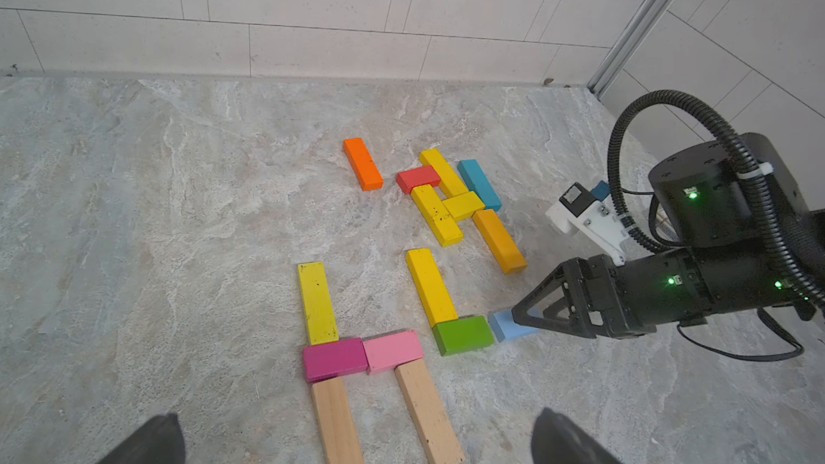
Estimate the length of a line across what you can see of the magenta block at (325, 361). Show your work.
Actual span ≈ 5.9 cm
Opposite edges: (304, 366), (364, 352)
Span in pixels = sqrt((364 - 304)^2 + (366 - 352)^2) = 62 px
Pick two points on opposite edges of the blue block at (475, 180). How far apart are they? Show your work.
Actual span ≈ 8.8 cm
Opposite edges: (463, 160), (494, 210)
Span in pixels = sqrt((494 - 463)^2 + (210 - 160)^2) = 59 px
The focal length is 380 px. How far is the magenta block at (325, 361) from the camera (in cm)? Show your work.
Depth = focal length * actual span / span in pixels = 380 * 5.9 / 62 = 36.2 cm
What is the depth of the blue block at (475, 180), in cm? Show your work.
Depth = focal length * actual span / span in pixels = 380 * 8.8 / 59 = 56.7 cm
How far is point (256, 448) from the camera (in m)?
0.312
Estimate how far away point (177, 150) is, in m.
0.491
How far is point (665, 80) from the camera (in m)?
0.742
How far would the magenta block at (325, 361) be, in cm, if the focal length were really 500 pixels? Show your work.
Depth = focal length * actual span / span in pixels = 500 * 5.9 / 62 = 47.6 cm
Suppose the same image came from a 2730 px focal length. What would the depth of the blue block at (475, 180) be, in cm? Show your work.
Depth = focal length * actual span / span in pixels = 2730 * 8.8 / 59 = 407.2 cm
